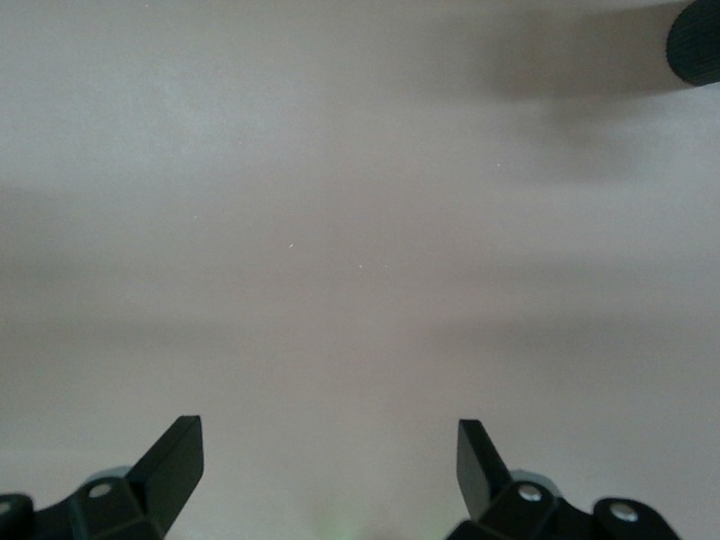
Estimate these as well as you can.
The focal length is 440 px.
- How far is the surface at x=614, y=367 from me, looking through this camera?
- around 60 cm
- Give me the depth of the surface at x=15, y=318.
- around 61 cm
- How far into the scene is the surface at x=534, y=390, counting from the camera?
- around 61 cm
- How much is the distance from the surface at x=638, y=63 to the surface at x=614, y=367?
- around 39 cm
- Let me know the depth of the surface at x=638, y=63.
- around 52 cm
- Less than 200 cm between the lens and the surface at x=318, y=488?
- yes
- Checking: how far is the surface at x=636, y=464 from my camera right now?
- around 64 cm
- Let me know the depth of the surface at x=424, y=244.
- around 57 cm
